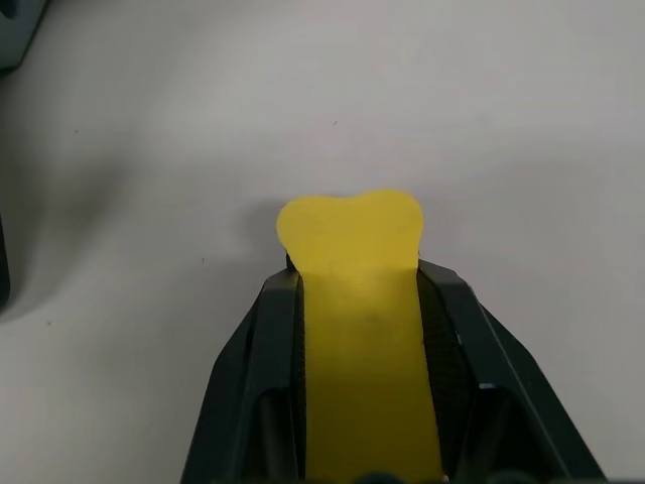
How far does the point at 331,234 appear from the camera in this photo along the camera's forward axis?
95 mm

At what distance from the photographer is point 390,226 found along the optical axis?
9.6cm

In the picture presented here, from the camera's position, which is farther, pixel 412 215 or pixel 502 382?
pixel 412 215

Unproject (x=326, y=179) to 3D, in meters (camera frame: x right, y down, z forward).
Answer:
(0.003, -0.020, 0.133)

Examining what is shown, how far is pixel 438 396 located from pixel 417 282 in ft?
0.082

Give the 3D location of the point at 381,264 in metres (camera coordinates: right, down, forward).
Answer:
(0.015, 0.005, 0.091)

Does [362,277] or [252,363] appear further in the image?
[362,277]

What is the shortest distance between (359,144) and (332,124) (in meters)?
0.013

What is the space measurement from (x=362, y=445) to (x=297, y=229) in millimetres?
48

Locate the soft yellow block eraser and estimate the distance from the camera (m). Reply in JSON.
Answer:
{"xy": [354, 334], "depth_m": 0.084}

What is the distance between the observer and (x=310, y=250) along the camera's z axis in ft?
0.307

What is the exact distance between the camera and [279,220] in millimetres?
97

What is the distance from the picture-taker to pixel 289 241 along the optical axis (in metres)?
0.095

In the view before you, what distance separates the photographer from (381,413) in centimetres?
7.6

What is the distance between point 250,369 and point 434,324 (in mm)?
36

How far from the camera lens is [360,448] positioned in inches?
2.89

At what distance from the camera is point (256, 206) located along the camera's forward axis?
0.128 metres
